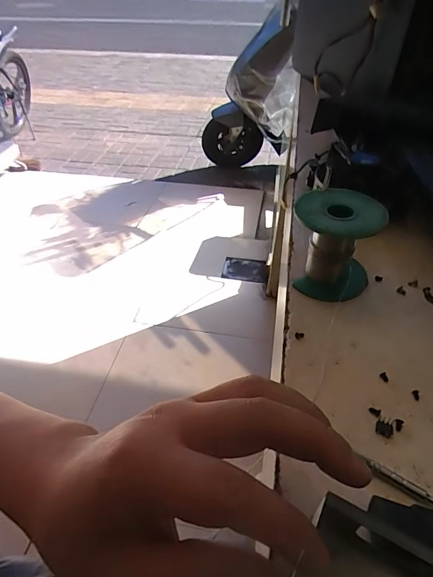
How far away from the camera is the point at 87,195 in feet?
6.024

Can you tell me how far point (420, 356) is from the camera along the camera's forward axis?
261 mm

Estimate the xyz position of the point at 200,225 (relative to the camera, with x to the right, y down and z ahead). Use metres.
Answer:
(-0.073, -0.287, 1.680)

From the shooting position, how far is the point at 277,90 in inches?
60.54

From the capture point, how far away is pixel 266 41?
1.456 meters

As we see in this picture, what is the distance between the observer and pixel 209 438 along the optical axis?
0.147 m

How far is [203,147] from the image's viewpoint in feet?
6.766

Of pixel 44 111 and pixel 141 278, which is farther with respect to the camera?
pixel 44 111

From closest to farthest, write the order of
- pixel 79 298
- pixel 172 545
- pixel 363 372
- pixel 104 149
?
pixel 172 545
pixel 363 372
pixel 79 298
pixel 104 149

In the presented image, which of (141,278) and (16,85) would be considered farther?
(16,85)

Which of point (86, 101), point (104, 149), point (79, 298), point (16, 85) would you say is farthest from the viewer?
point (86, 101)

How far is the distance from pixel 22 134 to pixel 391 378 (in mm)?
2375

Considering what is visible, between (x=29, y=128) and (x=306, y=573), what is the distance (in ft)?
8.123

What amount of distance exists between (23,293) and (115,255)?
1.231 ft

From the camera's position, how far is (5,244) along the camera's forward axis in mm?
1533

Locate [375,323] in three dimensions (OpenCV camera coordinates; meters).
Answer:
(0.122, 0.027, 0.285)

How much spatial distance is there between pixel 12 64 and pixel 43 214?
88.5 centimetres

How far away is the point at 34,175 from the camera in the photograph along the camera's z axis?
188.2 cm

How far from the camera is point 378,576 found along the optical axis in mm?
167

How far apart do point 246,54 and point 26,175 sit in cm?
120.5

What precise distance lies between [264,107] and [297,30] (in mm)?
841

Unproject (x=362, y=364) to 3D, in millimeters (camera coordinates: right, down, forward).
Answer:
(102, 53, 259)

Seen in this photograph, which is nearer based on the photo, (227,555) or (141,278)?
(227,555)
